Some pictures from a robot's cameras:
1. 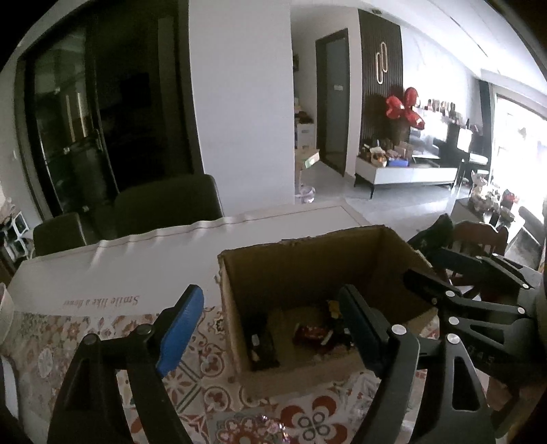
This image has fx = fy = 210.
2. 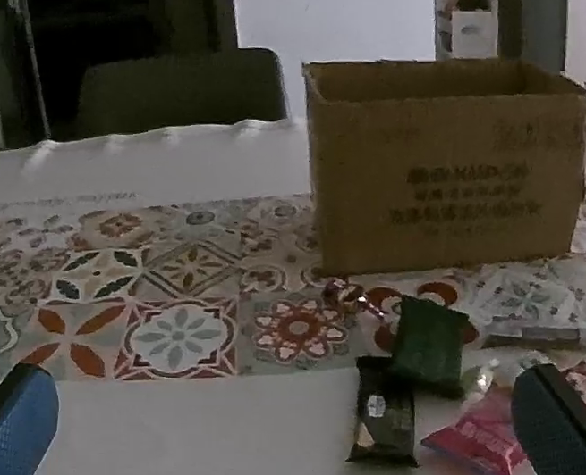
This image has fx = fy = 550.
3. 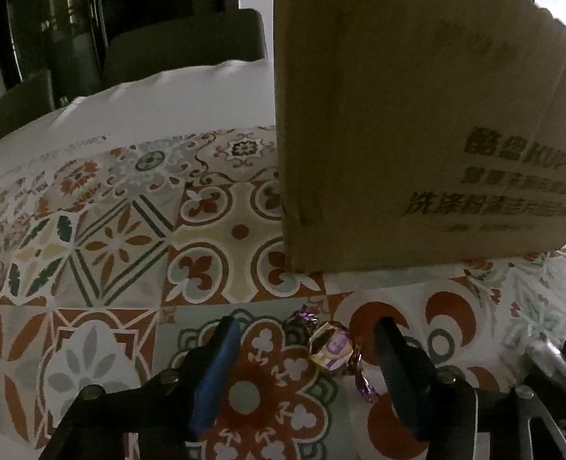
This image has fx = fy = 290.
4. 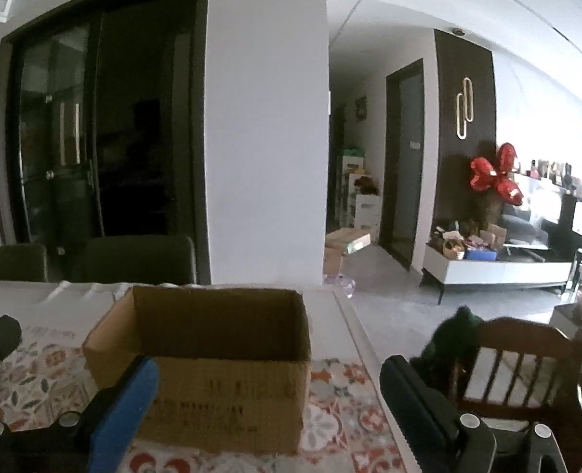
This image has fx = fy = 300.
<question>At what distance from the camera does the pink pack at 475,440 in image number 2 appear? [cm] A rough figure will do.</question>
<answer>It's about 28 cm away.</answer>
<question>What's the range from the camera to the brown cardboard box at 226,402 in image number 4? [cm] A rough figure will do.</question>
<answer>I'd estimate 24 cm.</answer>
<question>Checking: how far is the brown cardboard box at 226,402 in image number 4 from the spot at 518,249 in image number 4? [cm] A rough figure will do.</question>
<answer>approx 305 cm</answer>
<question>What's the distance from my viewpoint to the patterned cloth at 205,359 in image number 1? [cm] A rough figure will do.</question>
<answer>It's roughly 27 cm from the lens.</answer>
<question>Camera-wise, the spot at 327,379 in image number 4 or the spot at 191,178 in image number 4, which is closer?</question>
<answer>The spot at 327,379 in image number 4 is closer.</answer>
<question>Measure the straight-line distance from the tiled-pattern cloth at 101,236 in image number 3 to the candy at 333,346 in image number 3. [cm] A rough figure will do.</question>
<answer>About 18 cm apart.</answer>
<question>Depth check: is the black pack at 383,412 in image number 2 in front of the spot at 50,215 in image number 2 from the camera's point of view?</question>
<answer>Yes</answer>
